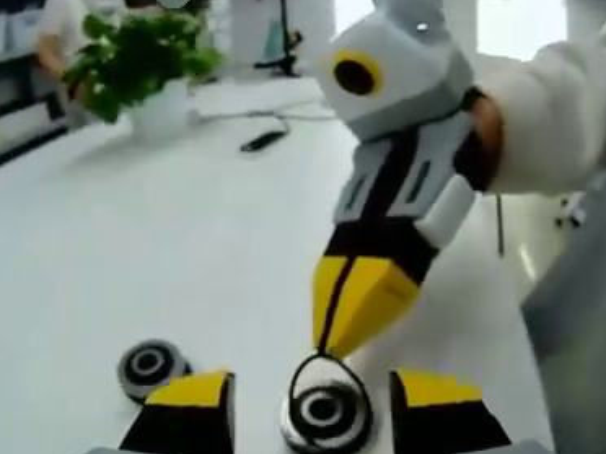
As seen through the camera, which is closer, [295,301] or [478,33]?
[295,301]

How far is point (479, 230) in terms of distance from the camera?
306 mm

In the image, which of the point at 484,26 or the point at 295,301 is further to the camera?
the point at 484,26

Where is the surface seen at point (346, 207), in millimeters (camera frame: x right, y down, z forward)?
(24, -11, 191)

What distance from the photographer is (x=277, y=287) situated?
0.258 metres

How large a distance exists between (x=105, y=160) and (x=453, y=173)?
66.8 cm

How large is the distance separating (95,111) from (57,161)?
17.7cm

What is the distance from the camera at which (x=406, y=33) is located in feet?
0.472

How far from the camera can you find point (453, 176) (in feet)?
0.465

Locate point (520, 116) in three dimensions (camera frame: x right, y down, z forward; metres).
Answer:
(0.138, -0.069, 0.181)

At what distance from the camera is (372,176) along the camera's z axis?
0.620ft

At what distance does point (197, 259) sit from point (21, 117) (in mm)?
2459

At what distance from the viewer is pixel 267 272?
0.274 metres

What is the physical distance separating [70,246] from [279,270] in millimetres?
244

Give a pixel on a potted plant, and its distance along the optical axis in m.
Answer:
[129, 65], 0.573 m

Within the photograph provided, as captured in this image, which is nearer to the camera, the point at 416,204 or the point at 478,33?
the point at 416,204

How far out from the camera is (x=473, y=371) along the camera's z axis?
0.174 metres

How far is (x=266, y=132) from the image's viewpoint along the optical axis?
62.3 cm
